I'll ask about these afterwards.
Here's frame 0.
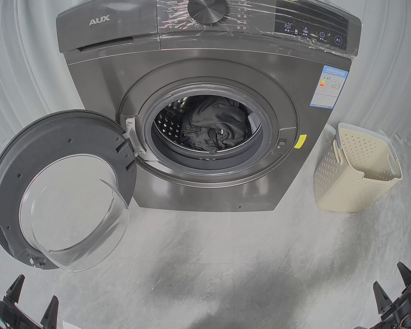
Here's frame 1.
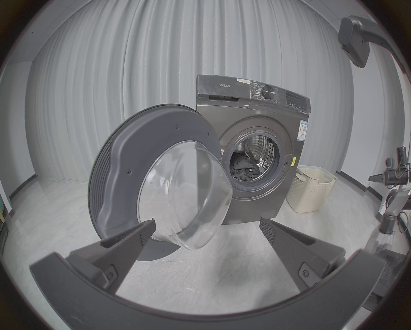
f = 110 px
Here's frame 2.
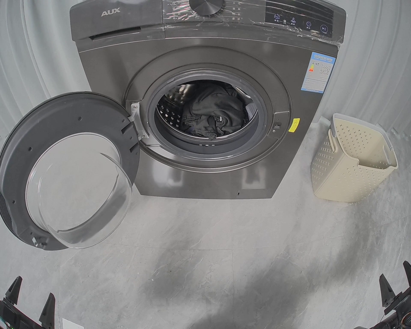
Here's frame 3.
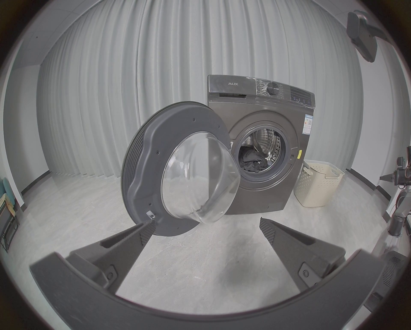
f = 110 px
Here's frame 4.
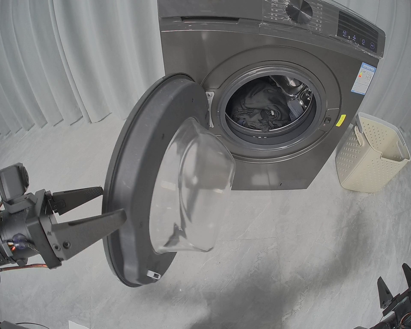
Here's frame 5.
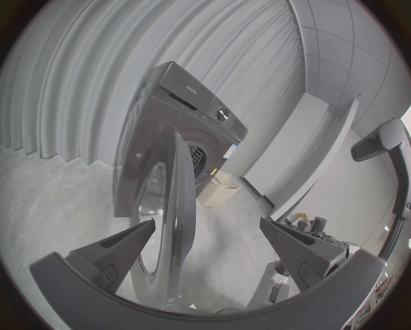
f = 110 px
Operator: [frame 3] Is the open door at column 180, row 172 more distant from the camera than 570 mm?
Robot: No
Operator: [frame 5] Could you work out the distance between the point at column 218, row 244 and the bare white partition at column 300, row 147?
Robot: 2673 mm
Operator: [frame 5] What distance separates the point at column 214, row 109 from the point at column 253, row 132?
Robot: 1513 mm
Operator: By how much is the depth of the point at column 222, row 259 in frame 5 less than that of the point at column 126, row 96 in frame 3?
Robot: 108 mm
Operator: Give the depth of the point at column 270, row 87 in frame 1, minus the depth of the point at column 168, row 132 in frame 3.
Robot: 140 mm
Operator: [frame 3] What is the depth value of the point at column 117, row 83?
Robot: 764 mm
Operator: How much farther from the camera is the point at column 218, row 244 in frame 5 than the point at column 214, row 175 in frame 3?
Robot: 517 mm
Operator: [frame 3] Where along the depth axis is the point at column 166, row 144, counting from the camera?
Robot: 231 mm
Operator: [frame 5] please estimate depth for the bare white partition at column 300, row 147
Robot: 2072 mm
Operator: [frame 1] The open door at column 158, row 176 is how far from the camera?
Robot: 198 mm
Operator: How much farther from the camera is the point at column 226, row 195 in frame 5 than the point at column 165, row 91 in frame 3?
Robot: 346 mm
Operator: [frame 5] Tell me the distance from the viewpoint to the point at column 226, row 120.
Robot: 507 mm
